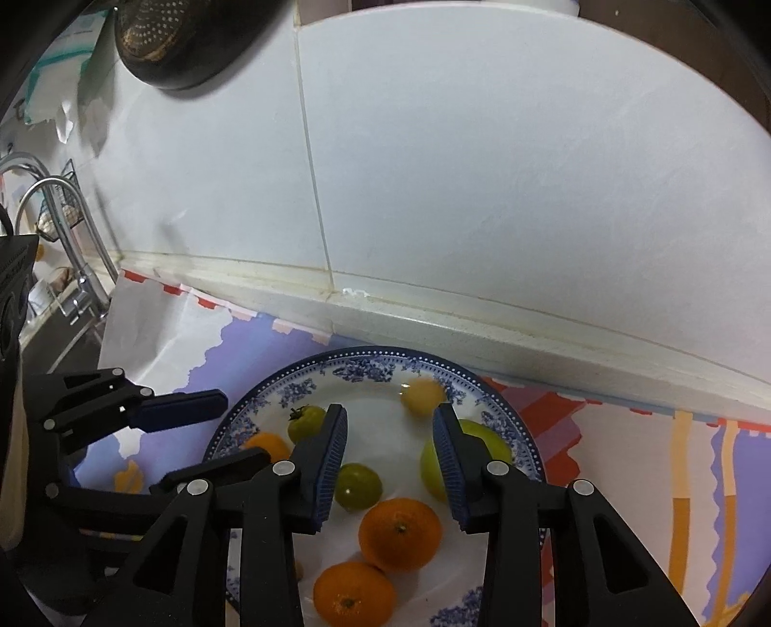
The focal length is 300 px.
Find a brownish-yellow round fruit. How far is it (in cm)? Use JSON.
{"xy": [421, 397], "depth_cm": 18.6}
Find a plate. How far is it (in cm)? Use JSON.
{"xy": [362, 379], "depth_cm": 21.3}
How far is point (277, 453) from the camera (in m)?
0.149
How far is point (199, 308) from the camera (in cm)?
27.3
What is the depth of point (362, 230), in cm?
18.9
